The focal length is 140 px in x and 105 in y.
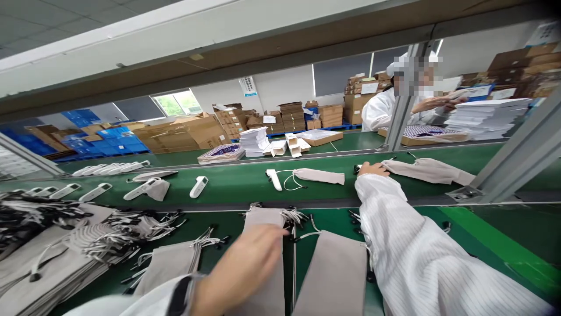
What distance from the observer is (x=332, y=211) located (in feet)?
1.128

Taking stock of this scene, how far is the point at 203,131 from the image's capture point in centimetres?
121.4

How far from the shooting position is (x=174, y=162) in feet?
3.993

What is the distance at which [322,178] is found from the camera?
46.9 centimetres

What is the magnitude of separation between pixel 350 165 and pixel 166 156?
150.9 cm

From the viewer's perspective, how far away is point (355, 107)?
2902mm

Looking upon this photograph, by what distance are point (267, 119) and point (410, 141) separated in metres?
2.904

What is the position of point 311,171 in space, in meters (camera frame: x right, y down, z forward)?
(0.099, 0.061, 0.502)

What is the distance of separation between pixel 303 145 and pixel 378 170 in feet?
1.245

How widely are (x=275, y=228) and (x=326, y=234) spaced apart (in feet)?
0.474

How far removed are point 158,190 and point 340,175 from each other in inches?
27.78

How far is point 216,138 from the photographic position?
138.7 centimetres

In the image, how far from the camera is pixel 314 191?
445 millimetres

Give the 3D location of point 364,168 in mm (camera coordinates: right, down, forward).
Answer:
(251, 38, 429)

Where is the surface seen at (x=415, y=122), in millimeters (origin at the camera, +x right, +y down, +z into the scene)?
(866, -325, 900)

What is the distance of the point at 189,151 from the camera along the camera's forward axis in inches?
47.48

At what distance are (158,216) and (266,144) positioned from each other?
0.595 meters

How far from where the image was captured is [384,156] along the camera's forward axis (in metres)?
0.642
